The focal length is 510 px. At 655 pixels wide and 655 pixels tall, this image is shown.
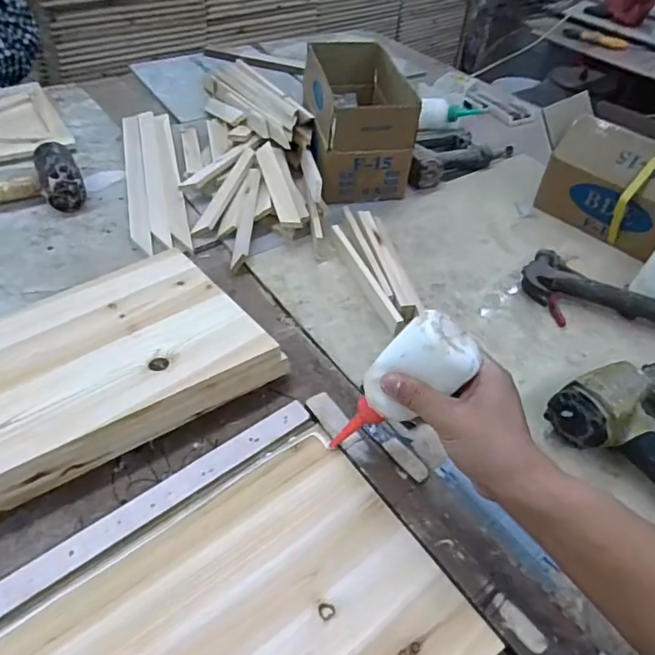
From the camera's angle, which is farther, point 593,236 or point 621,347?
point 593,236

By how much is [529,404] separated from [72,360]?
0.479 metres

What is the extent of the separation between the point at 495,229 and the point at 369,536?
0.529 meters

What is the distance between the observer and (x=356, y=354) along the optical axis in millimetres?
604

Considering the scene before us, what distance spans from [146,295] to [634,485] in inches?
21.61

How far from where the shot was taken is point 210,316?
0.556 meters

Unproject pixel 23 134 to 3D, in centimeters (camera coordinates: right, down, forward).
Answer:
(-49.8, -31.6, 83.8)

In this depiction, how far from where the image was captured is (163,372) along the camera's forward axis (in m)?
0.500

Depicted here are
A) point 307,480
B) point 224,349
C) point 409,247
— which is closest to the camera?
point 307,480

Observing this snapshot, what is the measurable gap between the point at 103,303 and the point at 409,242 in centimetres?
42.4

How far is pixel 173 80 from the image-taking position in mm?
1081

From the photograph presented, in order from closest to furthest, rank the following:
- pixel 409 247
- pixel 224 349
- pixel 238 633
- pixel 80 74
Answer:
pixel 238 633 < pixel 224 349 < pixel 409 247 < pixel 80 74

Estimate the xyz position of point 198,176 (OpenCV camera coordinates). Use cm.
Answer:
(-20.0, -23.4, 78.9)

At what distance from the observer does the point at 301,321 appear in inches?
25.17

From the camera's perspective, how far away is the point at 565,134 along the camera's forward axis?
0.769 meters

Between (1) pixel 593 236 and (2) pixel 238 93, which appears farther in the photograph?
(2) pixel 238 93

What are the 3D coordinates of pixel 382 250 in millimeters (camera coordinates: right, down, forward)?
(75, -105, 695)

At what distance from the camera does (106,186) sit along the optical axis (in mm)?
792

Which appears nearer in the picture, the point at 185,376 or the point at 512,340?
the point at 185,376

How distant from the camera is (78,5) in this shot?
129.9 centimetres

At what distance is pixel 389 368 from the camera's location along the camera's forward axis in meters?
0.423

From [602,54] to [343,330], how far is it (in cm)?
151.4

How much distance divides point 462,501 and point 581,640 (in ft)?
0.438
